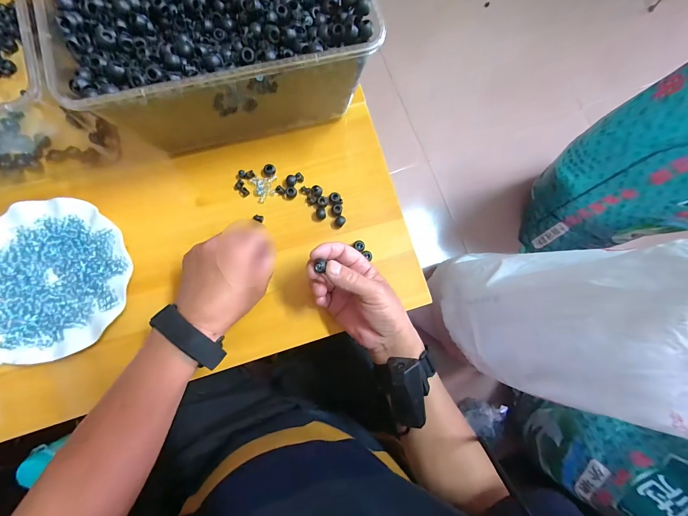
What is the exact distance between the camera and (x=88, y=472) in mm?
235

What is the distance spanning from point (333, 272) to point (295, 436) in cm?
21.4

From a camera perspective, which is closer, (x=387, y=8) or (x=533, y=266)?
(x=533, y=266)

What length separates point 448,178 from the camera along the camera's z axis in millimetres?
1222

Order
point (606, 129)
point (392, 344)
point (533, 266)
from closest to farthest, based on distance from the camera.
1. point (392, 344)
2. point (533, 266)
3. point (606, 129)

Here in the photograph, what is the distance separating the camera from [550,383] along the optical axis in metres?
0.43

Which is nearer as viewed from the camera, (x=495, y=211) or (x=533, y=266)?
(x=533, y=266)

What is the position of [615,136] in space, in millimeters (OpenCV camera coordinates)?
(544, -244, 594)

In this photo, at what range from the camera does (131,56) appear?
0.29 meters

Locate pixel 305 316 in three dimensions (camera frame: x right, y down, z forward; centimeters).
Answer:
(-5.0, 7.5, 38.0)

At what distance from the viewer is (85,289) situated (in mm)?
352

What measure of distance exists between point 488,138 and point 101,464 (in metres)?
1.26

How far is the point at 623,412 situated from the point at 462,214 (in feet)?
3.09

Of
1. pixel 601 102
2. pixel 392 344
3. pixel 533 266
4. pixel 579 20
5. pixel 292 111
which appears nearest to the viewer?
pixel 392 344

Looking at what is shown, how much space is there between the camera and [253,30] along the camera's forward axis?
29.5 cm

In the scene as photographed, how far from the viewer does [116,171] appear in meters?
0.39

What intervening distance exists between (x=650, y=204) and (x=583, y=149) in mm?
172

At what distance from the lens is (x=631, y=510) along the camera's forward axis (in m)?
0.48

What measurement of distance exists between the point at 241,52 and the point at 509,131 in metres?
1.02

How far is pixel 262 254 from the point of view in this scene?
1.059 ft

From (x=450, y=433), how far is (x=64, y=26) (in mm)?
540

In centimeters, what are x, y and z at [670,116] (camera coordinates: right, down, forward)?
(54.4, -23.7, 49.4)

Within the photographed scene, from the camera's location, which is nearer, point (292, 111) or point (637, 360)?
point (637, 360)
